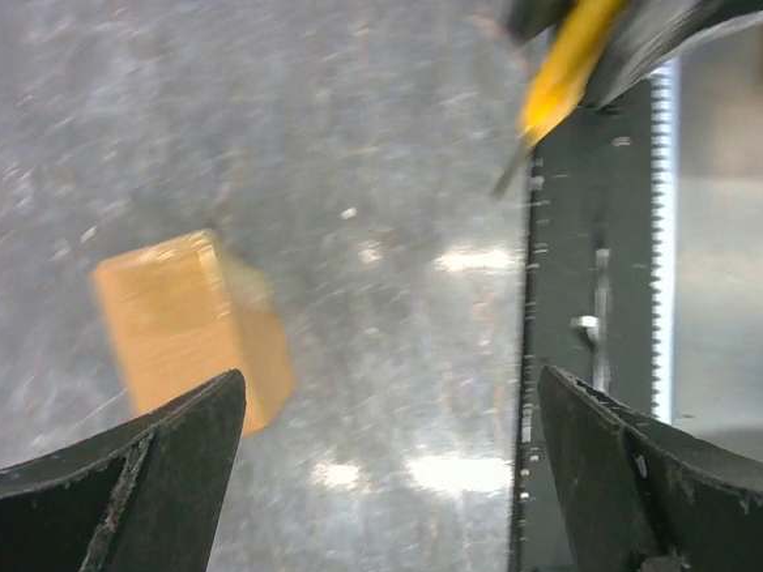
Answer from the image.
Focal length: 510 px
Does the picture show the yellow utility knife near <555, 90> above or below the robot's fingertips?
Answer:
above
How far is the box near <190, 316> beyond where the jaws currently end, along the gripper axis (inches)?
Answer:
2.5
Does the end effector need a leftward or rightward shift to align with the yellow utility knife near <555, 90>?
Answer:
right
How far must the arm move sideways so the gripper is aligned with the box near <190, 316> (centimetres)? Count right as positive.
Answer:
-9.0
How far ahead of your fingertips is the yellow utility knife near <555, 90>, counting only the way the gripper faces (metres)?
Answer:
0.018
